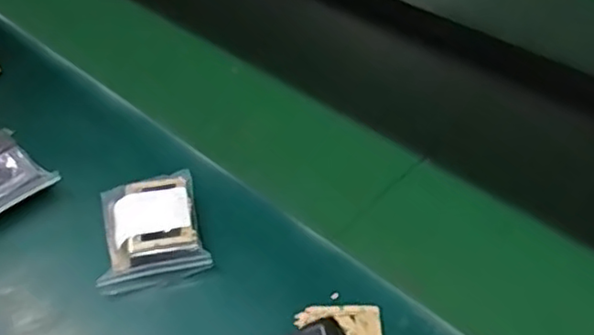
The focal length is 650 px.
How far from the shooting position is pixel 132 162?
630mm

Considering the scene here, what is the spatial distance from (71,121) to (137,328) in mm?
265

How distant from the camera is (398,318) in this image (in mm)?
484

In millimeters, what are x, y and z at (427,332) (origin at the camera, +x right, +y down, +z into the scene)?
(96, 122, 474)

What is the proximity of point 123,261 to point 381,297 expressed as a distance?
20.9 cm

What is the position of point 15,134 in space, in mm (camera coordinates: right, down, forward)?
(-281, -33, 656)

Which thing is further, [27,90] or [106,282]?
[27,90]

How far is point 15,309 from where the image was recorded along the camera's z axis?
536mm

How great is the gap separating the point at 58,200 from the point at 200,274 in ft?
0.602

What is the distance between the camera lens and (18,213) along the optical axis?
606 millimetres

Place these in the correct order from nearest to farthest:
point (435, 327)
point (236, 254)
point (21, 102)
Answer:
point (435, 327), point (236, 254), point (21, 102)

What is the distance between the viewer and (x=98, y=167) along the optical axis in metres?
0.633

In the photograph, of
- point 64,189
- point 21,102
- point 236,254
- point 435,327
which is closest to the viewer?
point 435,327

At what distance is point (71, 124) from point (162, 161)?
115 mm

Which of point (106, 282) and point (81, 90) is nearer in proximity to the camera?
point (106, 282)

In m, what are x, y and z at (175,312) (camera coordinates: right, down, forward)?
(-0.095, 0.114, 0.508)

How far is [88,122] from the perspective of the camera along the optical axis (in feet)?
2.180

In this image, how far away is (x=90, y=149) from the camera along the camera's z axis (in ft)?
2.118

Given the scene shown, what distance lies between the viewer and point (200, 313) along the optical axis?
505mm

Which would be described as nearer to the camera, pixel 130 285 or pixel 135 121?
pixel 130 285

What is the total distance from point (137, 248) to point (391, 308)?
8.14 inches

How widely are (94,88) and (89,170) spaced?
9.2 cm

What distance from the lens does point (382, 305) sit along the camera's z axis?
1.610 feet
